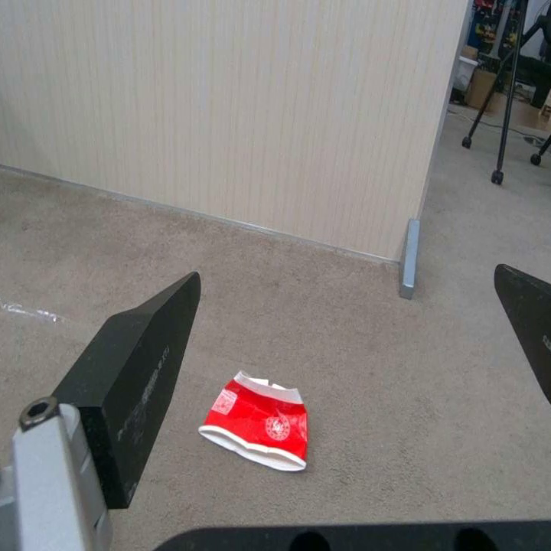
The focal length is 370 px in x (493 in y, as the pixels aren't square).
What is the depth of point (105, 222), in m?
0.94
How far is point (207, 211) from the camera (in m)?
1.04
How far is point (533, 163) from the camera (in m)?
2.24
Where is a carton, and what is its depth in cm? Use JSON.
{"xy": [259, 422], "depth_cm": 58.1}
